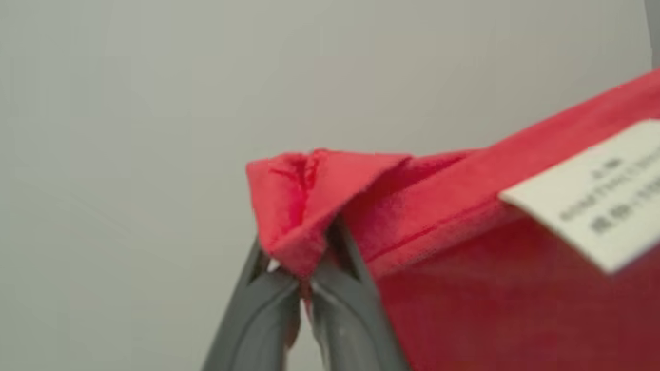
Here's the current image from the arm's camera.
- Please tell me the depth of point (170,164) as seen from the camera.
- Point (170,164) sits about 39.8cm away.
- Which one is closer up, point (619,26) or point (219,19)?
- Point (219,19) is closer to the camera.
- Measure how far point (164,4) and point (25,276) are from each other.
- My estimate is 27.6cm.
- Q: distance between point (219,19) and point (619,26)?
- Estimated: 35.6cm.
